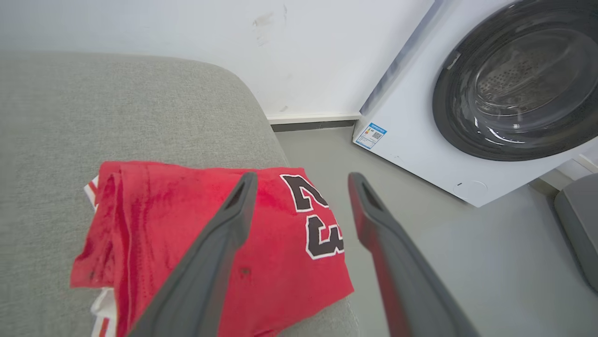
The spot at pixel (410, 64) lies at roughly 72.1 cm from the camera.
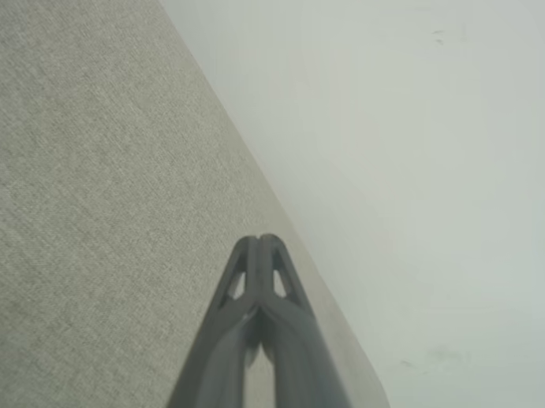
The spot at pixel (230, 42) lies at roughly 56.2 cm from the camera.
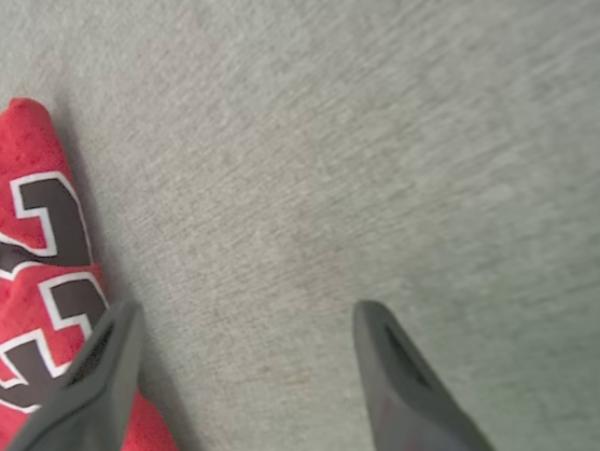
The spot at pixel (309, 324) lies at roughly 13.5 cm from the camera.
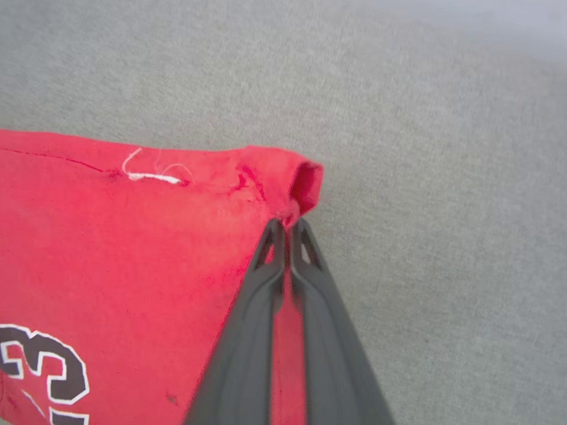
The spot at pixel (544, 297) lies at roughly 21.8 cm from the camera.
